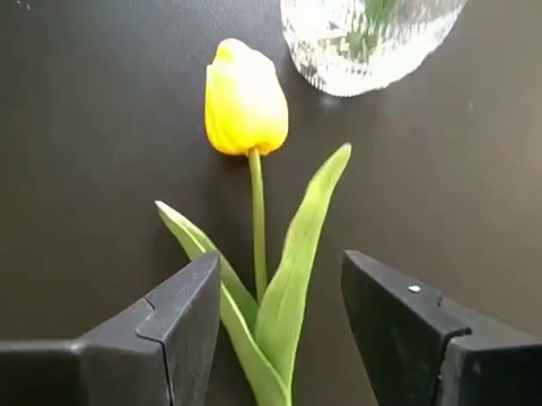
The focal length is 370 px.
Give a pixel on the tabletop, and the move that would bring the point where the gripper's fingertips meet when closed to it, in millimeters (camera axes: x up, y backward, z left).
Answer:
(20,135), offset (49, -52, 120)

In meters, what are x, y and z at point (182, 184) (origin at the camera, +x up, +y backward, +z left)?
(0.009, -0.167, 0.041)

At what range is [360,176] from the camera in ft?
0.597

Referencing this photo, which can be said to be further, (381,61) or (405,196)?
(405,196)

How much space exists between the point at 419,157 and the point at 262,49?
3.89 inches

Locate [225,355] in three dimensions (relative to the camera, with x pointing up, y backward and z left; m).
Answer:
(-0.063, -0.151, 0.019)

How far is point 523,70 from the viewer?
0.710 ft

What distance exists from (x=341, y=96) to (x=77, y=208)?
14.0cm

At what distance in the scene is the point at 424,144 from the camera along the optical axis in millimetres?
192

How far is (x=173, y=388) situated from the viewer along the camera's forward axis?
0.201ft

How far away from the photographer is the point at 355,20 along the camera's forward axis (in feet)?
0.454

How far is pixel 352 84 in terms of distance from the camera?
0.173m

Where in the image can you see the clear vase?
(369, 40)

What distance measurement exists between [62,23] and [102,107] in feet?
0.175

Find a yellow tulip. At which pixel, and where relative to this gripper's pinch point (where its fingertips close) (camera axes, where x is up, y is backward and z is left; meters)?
(245, 99), offset (0.061, -0.042, 0.015)

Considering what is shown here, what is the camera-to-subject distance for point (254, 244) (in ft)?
0.521

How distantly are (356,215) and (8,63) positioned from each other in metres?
0.183

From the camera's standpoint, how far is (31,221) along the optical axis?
6.00 inches

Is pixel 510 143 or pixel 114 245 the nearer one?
pixel 114 245
